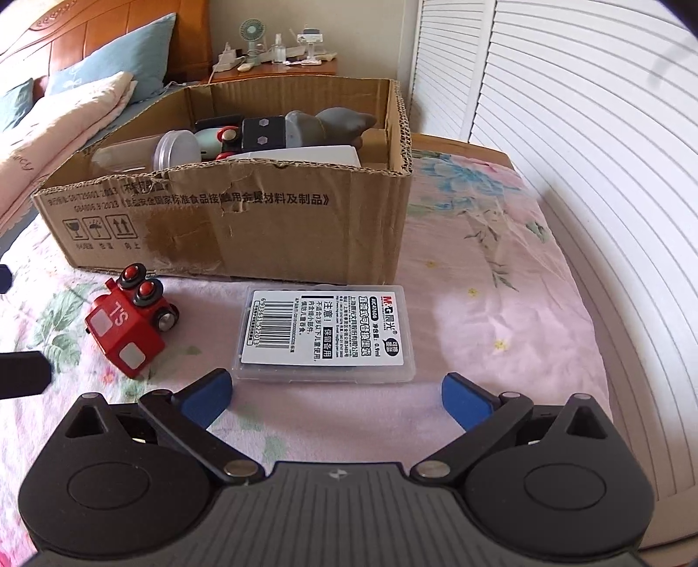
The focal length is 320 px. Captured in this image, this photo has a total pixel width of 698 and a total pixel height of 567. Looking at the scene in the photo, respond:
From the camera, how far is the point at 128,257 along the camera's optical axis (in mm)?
182

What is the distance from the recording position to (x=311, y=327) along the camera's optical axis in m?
0.161

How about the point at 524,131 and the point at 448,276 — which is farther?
the point at 524,131

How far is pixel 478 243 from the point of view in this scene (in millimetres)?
218

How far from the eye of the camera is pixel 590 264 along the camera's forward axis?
307 mm

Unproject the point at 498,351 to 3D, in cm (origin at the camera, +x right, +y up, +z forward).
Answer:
(8.7, -2.8, 15.9)

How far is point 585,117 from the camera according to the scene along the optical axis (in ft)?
0.884

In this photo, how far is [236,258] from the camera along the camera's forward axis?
6.89 inches

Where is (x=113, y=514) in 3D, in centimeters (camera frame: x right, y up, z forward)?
(-3.7, -3.6, 3.5)

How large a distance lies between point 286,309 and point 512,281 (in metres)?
0.145

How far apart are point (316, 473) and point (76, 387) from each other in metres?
0.173

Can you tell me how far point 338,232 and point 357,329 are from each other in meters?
0.048

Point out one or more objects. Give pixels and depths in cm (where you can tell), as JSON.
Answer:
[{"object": "red toy train car", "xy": [129, 322], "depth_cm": 13.8}, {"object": "open cardboard box", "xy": [261, 217], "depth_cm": 15.2}, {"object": "clear plastic case", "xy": [325, 333]}, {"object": "bed", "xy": [65, 114]}]

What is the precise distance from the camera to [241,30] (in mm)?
877

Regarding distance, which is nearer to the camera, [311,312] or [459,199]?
[311,312]

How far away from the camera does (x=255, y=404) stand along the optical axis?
143 millimetres

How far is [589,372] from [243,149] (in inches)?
10.01

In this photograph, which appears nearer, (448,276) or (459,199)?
(448,276)
